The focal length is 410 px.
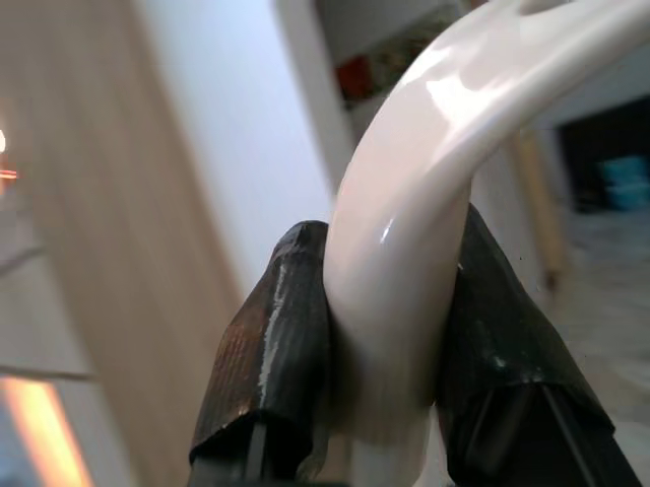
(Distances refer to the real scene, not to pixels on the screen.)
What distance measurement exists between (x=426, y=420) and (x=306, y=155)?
851mm

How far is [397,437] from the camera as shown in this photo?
2.75 inches

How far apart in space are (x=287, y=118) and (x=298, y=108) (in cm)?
3.1

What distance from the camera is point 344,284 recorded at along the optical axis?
0.063 meters

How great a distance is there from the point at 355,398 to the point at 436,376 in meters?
0.014

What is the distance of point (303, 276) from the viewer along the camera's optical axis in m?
0.068

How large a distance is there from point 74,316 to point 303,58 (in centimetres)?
74.3

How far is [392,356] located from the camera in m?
0.064

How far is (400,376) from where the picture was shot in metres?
0.065

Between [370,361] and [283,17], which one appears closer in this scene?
[370,361]

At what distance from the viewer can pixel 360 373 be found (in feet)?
0.220

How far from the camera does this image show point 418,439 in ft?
0.228

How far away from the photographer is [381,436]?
0.233ft

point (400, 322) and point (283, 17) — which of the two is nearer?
point (400, 322)

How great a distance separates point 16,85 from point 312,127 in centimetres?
60.4

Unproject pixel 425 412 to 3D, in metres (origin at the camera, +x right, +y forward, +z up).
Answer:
(0.017, 0.072, -0.031)

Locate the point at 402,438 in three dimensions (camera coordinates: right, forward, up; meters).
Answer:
(0.013, 0.070, -0.034)

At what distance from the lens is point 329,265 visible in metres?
0.065

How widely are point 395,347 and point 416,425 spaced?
0.057ft

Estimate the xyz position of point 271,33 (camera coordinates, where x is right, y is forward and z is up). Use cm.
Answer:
(-11.8, 90.8, 44.9)
